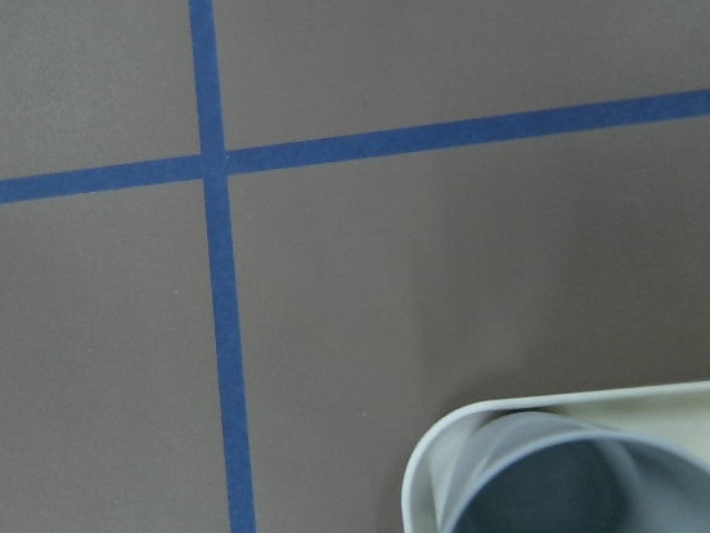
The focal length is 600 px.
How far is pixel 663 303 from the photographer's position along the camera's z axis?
22.0 centimetres

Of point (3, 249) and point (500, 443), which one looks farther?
point (3, 249)

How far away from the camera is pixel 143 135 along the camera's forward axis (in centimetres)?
24.3

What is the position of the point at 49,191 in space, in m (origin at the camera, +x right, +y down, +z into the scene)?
(-0.126, -0.031, 0.245)

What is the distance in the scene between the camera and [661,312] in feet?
0.72

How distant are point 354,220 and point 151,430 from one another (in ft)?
0.38

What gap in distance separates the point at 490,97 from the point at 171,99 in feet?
0.42

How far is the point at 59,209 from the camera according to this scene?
9.59 inches

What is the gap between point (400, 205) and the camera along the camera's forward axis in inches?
9.10

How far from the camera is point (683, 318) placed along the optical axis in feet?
0.72

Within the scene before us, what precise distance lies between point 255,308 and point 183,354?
3.4cm

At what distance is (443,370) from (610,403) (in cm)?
6.0

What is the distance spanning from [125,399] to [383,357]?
0.10 m

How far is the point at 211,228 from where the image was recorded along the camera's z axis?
9.35 inches

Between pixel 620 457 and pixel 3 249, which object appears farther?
pixel 3 249

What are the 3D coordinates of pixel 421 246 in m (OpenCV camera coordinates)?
(0.025, -0.008, 0.229)

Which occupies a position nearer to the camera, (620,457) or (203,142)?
(620,457)

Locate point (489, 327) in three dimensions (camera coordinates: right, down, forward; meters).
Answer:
(0.050, 0.023, 0.225)

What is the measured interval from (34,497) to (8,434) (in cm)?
2.7

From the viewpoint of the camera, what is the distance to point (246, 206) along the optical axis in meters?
0.24

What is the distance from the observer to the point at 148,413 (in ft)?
0.77
